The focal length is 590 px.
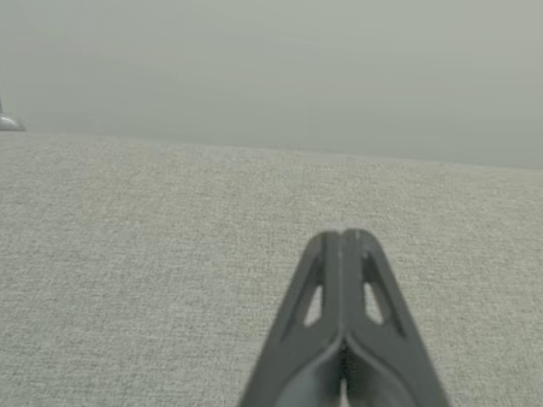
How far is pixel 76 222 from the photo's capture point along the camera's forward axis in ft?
1.108

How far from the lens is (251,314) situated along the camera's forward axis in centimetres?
27.9

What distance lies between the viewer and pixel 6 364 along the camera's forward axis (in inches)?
9.86

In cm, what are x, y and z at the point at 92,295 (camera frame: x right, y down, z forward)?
(-8.5, 4.4, 28.6)

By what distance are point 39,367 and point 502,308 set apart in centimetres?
21.6

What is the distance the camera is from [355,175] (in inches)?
16.13

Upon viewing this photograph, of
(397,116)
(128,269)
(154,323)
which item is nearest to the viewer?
(154,323)

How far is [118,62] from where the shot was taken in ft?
2.170

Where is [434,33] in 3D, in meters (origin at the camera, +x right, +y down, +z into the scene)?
(0.173, -0.182, 0.616)

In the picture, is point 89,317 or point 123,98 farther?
point 123,98

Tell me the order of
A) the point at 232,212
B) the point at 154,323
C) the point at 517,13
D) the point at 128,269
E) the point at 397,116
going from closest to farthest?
the point at 154,323, the point at 128,269, the point at 232,212, the point at 517,13, the point at 397,116

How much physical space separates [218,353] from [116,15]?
0.479m

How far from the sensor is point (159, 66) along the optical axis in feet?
2.166

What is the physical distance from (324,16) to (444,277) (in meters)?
0.390

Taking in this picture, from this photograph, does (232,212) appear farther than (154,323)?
Yes

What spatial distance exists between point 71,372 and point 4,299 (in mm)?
61

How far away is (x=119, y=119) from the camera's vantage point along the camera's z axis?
27.59 inches

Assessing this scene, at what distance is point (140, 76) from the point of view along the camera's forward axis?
0.669 m

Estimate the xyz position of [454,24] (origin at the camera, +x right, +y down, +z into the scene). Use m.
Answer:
(0.193, -0.189, 0.608)

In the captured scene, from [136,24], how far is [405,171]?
36.3cm

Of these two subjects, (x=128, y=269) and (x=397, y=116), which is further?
(x=397, y=116)

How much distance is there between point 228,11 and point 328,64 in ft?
0.392

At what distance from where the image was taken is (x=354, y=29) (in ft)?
2.033
